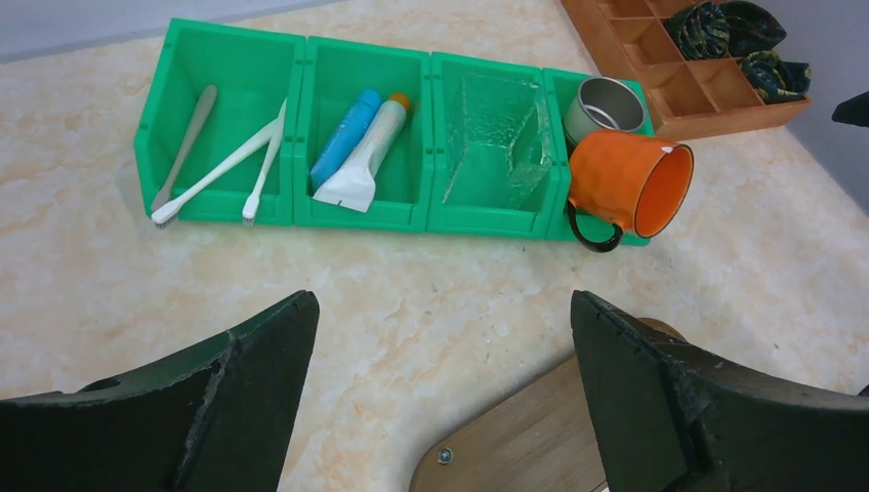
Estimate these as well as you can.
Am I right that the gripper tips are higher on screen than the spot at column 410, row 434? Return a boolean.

True.

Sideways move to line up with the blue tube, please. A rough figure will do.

0.09m left.

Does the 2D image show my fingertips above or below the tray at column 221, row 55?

Below.

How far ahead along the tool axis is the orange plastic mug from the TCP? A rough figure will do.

0.21m.

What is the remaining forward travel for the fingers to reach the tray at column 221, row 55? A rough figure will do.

0.34m.

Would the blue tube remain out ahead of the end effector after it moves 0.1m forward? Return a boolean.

True

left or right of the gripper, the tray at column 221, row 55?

Left.

